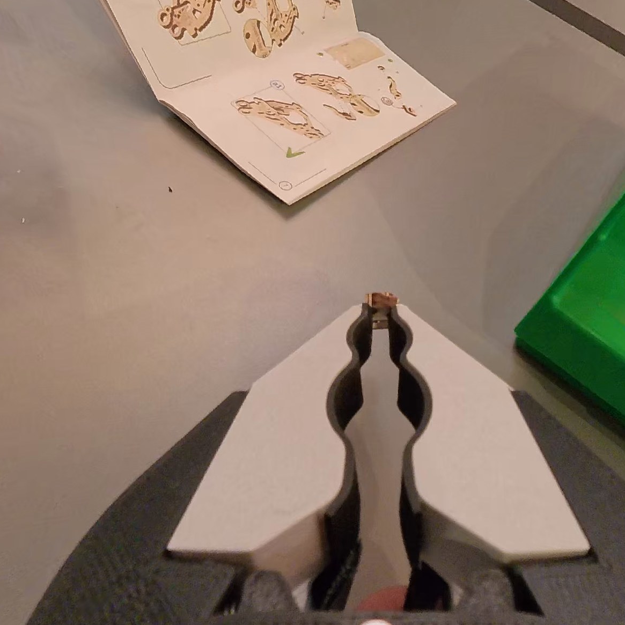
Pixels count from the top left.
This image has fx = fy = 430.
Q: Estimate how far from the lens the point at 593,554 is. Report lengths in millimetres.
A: Somewhere near 54mm.
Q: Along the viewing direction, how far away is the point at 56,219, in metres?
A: Maybe 0.203m.
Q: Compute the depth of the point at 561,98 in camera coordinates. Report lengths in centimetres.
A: 32.6cm, roughly.
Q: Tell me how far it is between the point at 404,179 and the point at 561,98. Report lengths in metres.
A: Estimated: 0.188m.
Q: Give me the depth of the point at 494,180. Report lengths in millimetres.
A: That's 261mm.
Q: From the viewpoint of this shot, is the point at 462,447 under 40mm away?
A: No
